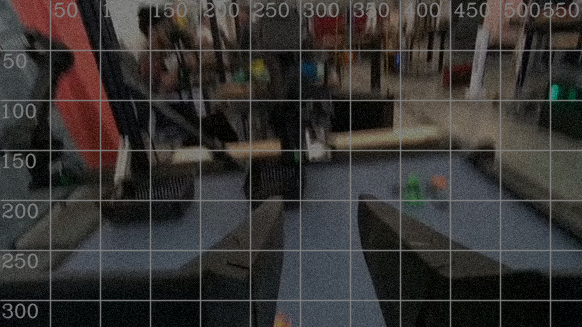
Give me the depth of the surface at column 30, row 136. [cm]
roughly 65.4 cm
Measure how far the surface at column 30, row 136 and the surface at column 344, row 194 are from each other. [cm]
roughly 68.7 cm
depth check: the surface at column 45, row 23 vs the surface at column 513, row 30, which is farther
the surface at column 513, row 30
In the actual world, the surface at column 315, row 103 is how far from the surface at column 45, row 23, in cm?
roughly 275.2 cm
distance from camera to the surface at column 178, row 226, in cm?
roughly 51.4 cm
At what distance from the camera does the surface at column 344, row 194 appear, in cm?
roughly 55.6 cm
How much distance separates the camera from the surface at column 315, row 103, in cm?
roughly 52.3 cm
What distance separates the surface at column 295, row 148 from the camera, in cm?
roughly 51.6 cm
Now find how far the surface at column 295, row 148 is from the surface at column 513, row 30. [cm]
roughly 453.2 cm
